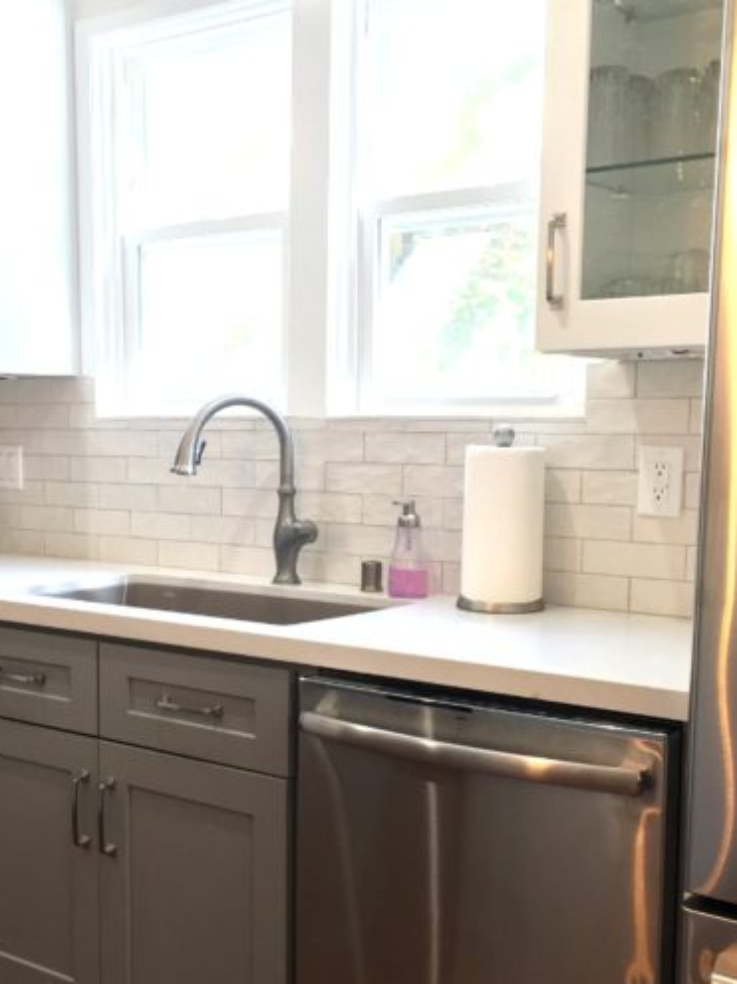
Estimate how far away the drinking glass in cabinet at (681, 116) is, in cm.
203.5
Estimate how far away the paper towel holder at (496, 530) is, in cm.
241.2
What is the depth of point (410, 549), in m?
2.678
